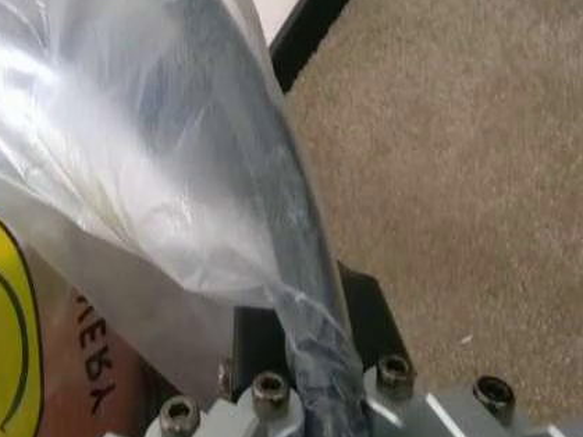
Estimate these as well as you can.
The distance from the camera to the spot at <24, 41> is 110mm.
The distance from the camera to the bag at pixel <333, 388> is 89mm.
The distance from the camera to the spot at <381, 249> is 423mm.
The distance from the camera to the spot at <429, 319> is 381mm.
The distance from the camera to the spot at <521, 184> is 382mm.
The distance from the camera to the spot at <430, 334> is 377mm.
